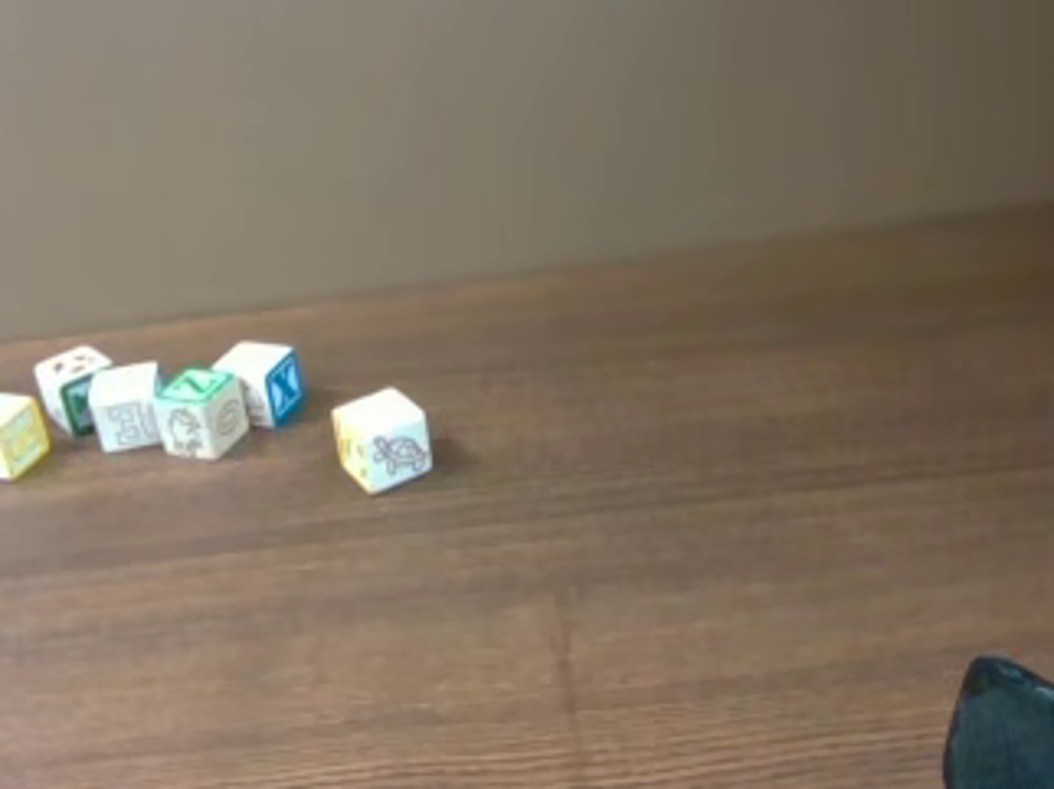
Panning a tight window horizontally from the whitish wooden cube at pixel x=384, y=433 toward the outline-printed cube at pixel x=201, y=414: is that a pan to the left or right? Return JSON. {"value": "left"}
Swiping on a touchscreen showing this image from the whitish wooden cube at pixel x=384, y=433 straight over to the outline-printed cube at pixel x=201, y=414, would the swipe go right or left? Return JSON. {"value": "left"}
